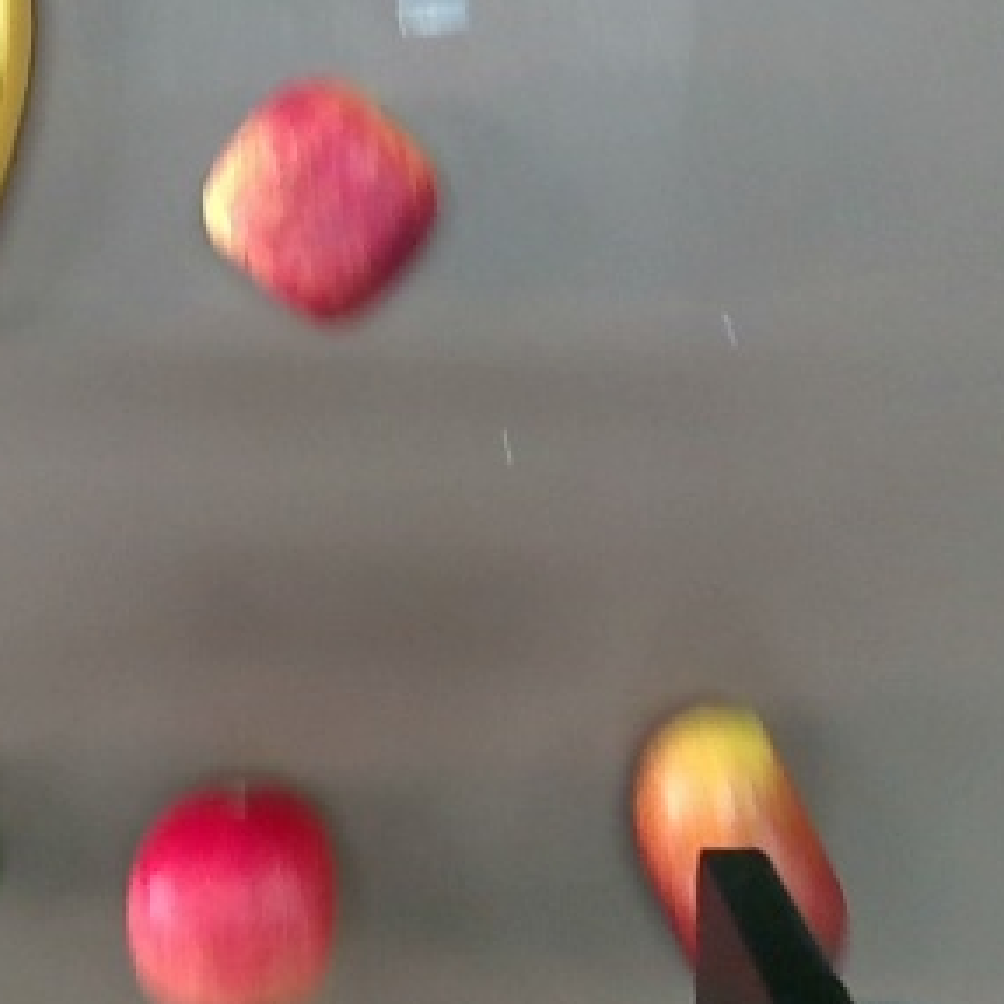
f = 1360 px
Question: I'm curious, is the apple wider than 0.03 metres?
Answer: yes

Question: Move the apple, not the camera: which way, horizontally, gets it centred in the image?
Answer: right

